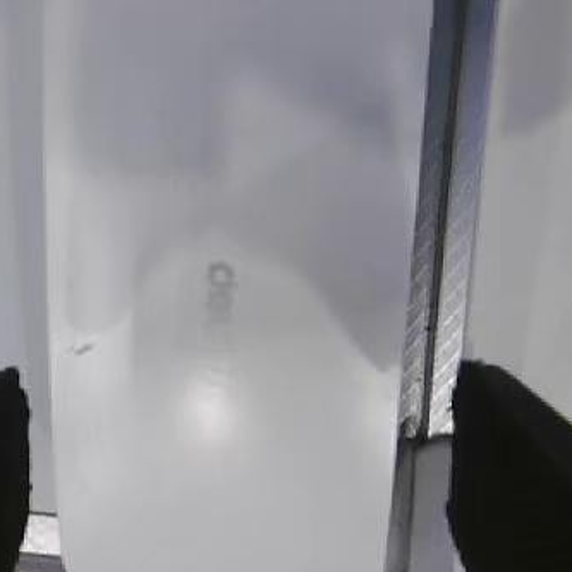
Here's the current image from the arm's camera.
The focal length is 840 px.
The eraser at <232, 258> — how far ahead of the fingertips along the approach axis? 0.036 metres in the pointing direction.
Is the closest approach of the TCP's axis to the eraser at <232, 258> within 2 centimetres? Yes.
